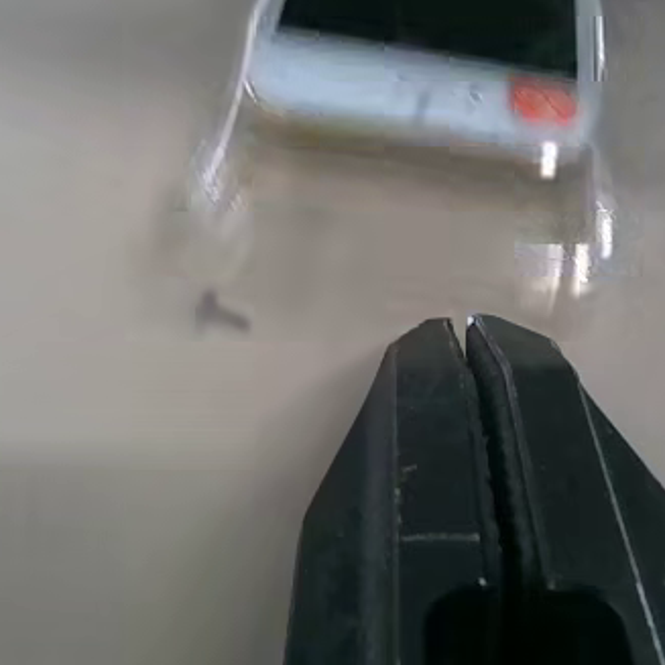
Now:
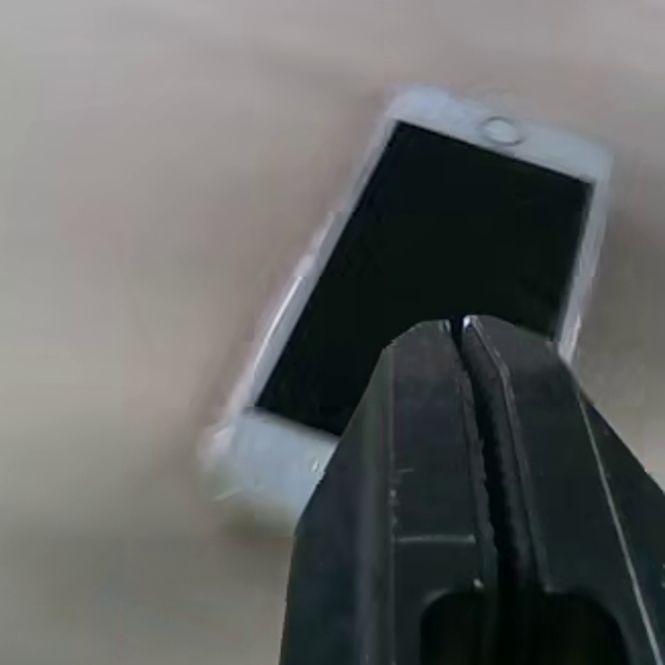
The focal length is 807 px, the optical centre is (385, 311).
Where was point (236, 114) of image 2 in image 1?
out of view
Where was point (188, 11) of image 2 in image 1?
out of view
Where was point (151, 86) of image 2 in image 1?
out of view
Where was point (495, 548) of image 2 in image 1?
on the gripper
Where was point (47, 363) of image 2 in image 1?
out of view
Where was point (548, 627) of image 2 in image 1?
on the gripper
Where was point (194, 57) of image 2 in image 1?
out of view
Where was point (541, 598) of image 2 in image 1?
on the gripper
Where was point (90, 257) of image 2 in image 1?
out of view
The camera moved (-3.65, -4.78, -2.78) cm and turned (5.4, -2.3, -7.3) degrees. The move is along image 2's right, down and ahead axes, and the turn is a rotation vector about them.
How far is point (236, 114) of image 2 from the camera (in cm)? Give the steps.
In image 1: out of view, so can't triangulate
Depth by eye ≈ 20.3 cm
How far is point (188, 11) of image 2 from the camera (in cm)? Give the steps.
In image 1: out of view, so can't triangulate
Depth by eye ≈ 23.2 cm
